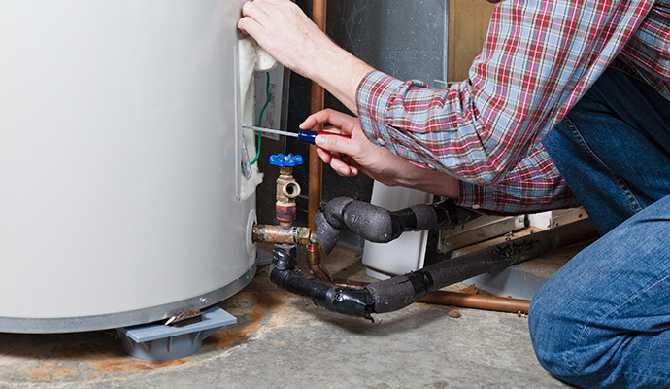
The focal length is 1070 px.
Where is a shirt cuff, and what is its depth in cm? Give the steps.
Location: (377, 106)
Edge pixels: (377, 71), (377, 144)
Apparent span = 144 - 71 = 73 px
True span ≈ 11.4 cm
Distance from the camera = focal length * true span / apparent span = 1070 * 11.4 / 73 = 167.1 cm
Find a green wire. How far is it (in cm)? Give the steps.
Location: (261, 115)
Edge pixels: (253, 163), (269, 72)
Apparent span = sqrt((269 - 253)^2 + (163 - 72)^2) = 92 px
True span ≈ 17.6 cm
Distance from the camera = focal length * true span / apparent span = 1070 * 17.6 / 92 = 204.7 cm
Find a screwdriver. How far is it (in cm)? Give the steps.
Location: (298, 134)
Edge pixels: (242, 126), (350, 138)
Apparent span = sqrt((350 - 242)^2 + (138 - 126)^2) = 109 px
True span ≈ 18.8 cm
Distance from the camera = focal length * true span / apparent span = 1070 * 18.8 / 109 = 184.6 cm
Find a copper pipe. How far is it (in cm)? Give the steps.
Location: (477, 301)
Edge pixels: (419, 300), (529, 306)
Apparent span = sqrt((529 - 419)^2 + (306 - 300)^2) = 110 px
True span ≈ 21.2 cm
Distance from the camera = focal length * true span / apparent span = 1070 * 21.2 / 110 = 206.2 cm
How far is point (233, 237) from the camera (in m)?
1.90
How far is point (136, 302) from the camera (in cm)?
175.6
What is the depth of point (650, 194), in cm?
180.7
